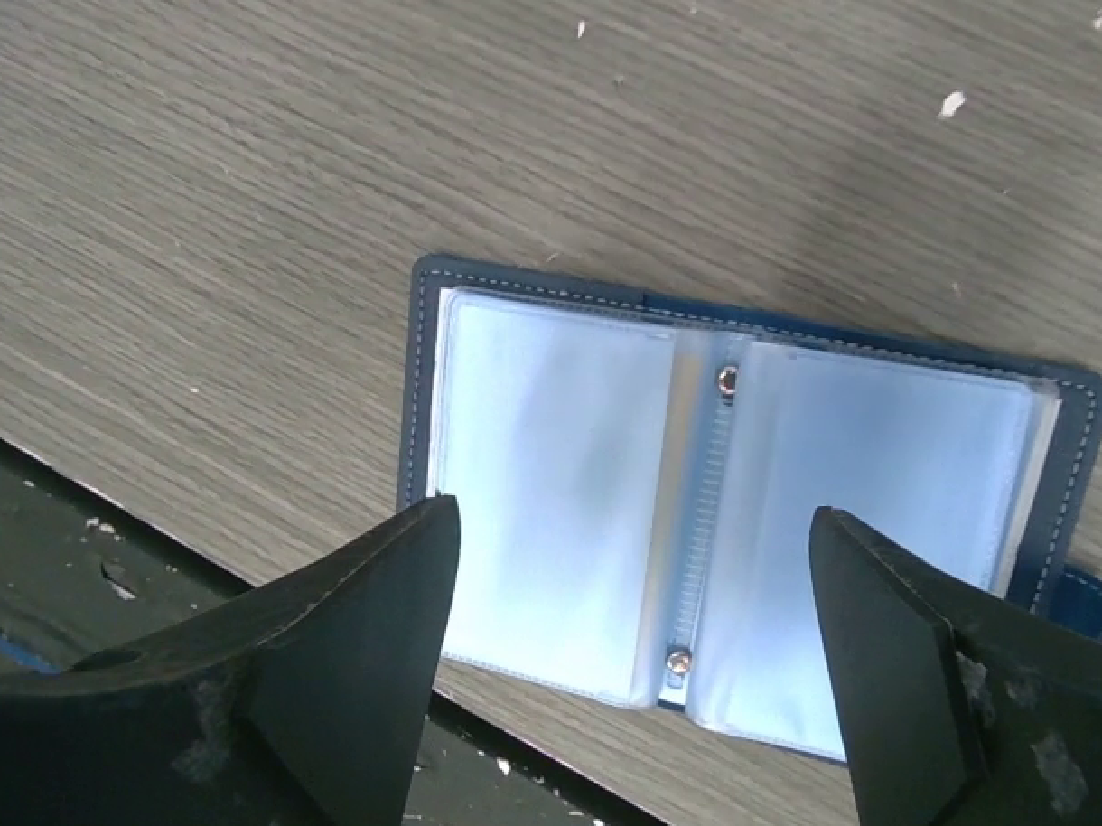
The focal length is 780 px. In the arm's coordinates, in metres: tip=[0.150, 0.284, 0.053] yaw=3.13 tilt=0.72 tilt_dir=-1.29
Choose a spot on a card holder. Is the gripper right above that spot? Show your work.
Card holder: at (739, 526)
Spot straight below the gripper: (663, 482)
Gap right in the image ~ 0.018 m
Gap up in the image ~ -0.010 m
Image right, in the arm's axes = (cos(yaw), sin(yaw)) = (cos(3.13), sin(3.13)) = (-1.000, 0.012)
Image up, in the arm's axes = (-sin(yaw), cos(yaw)) = (-0.012, -1.000)
Move = gap right * image right + gap up * image up = 0.018 * (-1.000, 0.012) + (-0.010) * (-0.012, -1.000) = (-0.018, 0.010) m
Target = tip + move = (0.150, 0.284) + (-0.018, 0.010) = (0.132, 0.294) m
Distance to move = sqrt((-0.018)**2 + 0.010**2) = 0.021 m
Lined up (within 0.02 m)? 0.021 >= 0.02, so no
